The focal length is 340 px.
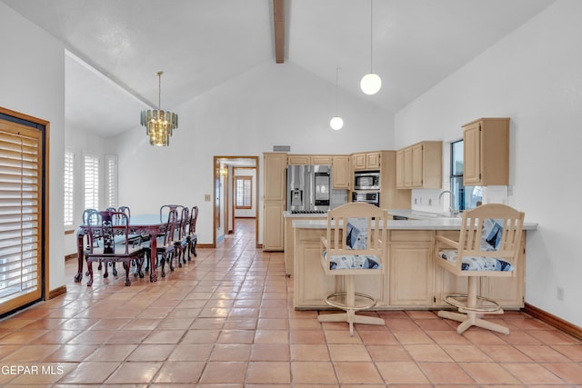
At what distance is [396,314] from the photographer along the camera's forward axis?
10.4 feet

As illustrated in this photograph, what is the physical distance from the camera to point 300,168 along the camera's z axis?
6637 mm

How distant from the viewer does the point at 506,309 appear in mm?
3260

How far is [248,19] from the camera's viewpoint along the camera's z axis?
501 centimetres

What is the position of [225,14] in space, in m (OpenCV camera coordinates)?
(-0.89, -2.42, 4.56)

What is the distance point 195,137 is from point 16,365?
546 centimetres

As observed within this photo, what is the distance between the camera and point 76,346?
8.16 ft

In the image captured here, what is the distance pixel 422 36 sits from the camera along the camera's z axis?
4141 mm

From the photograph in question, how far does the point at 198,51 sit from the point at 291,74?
2.40 meters

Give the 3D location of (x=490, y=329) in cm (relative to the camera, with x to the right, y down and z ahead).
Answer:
(163, 111, 278)

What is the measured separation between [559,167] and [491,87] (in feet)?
4.37

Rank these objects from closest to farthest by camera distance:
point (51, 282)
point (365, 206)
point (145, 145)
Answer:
1. point (365, 206)
2. point (51, 282)
3. point (145, 145)

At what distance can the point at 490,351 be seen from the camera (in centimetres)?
244

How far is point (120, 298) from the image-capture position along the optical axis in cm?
367

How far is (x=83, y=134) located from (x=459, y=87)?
20.5ft

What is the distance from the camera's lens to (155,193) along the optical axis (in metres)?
7.16

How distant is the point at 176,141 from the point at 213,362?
567 centimetres

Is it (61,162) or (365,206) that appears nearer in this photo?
(365,206)

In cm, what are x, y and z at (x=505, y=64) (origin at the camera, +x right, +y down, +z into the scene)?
(224, -135, 355)

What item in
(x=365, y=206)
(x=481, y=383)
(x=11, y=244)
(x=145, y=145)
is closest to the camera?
(x=481, y=383)

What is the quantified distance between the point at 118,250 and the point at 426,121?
4924mm

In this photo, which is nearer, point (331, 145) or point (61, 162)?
point (61, 162)

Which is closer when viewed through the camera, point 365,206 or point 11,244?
point 365,206
